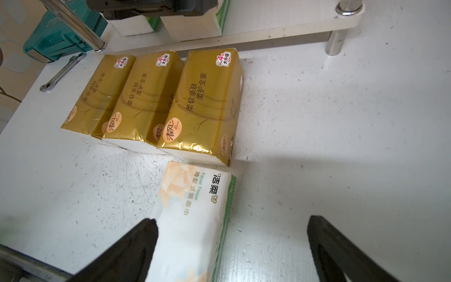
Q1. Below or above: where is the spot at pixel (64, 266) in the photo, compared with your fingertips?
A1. The spot at pixel (64, 266) appears below the fingertips in the photo.

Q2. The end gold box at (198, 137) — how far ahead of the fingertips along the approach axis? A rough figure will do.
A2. Something like 4 inches.

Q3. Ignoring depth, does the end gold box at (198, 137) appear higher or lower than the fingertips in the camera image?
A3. The end gold box at (198, 137) is higher in the camera image.

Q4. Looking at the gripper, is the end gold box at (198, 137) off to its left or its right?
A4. Looks like left.

